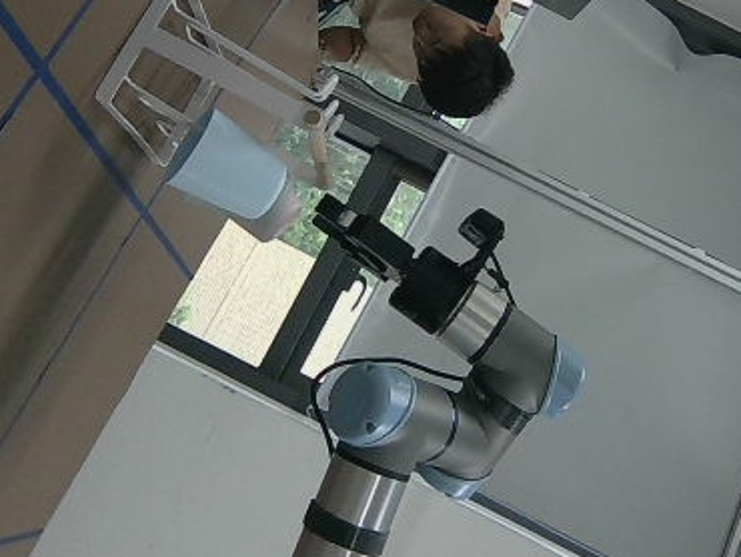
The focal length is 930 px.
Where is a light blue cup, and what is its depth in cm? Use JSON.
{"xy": [219, 165], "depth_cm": 76.9}
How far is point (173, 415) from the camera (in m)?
2.335
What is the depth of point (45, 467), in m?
1.148
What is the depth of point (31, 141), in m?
0.695
